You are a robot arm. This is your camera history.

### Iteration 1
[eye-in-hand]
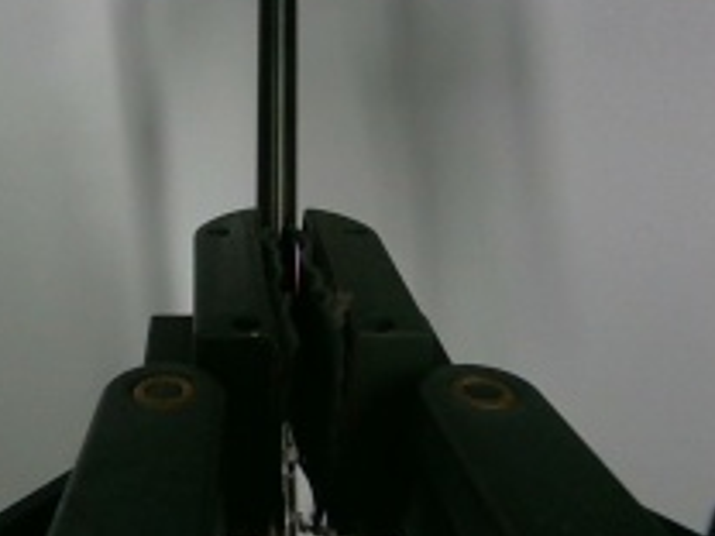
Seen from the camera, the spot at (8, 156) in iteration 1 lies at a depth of 7.2 inches.

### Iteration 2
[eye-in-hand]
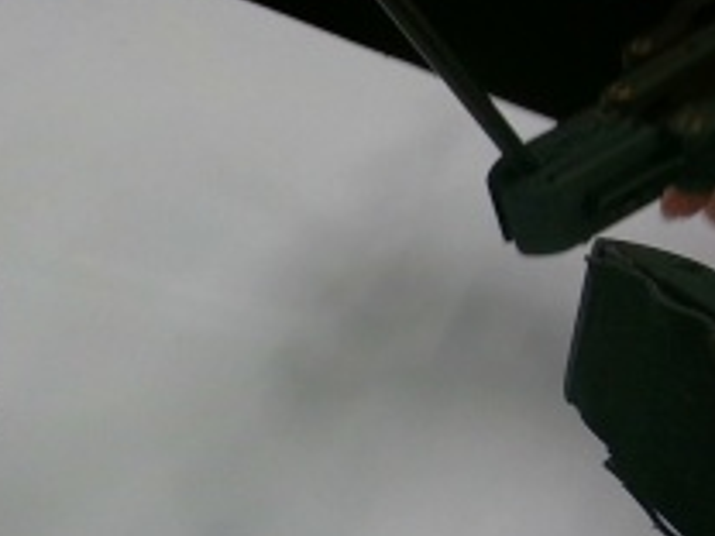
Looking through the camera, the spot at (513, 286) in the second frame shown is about 14.3 inches away.

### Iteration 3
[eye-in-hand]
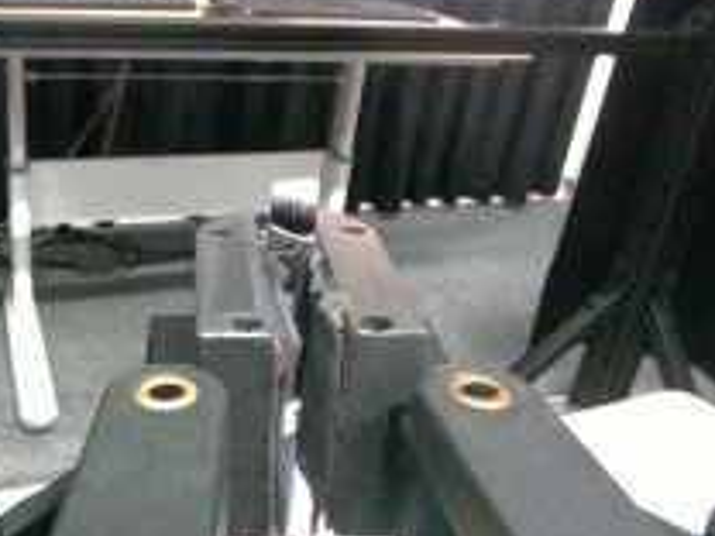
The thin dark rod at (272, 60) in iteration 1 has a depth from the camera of 3.9 inches.
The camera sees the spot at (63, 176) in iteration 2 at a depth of 12.7 inches.
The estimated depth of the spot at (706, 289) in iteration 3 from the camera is 60.0 inches.
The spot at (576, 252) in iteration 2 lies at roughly 15.6 inches from the camera.
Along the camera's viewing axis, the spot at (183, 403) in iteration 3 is 2.7 inches out.
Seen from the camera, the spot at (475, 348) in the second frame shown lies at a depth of 12.7 inches.
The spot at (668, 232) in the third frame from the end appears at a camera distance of 8.3 inches.
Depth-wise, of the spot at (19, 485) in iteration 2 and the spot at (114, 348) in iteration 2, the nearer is the spot at (19, 485) in iteration 2.
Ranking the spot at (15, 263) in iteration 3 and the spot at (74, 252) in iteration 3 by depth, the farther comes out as the spot at (74, 252) in iteration 3.
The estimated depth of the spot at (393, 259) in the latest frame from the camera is 85.7 inches.
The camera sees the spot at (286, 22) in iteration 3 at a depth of 39.3 inches.
